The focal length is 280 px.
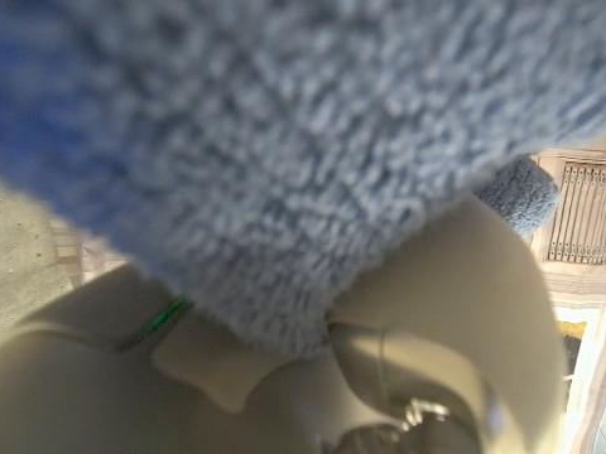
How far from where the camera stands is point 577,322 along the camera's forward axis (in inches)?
20.91

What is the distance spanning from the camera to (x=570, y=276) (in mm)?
515

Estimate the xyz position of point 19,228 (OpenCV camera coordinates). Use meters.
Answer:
(-0.462, 0.004, 0.519)

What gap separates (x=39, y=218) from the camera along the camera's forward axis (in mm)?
543

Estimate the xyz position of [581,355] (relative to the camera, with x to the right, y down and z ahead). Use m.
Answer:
(0.613, 0.261, 0.544)

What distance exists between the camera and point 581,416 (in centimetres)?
57.3

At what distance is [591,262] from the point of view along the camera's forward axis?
20.01 inches

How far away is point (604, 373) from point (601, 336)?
0.092m

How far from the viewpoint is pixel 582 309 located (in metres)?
0.525

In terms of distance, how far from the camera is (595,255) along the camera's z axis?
506 mm

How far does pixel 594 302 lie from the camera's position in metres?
0.521

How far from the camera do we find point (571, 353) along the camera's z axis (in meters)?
0.545

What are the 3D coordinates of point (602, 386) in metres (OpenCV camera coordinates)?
(0.682, 0.336, 0.555)

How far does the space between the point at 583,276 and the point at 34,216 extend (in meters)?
1.040
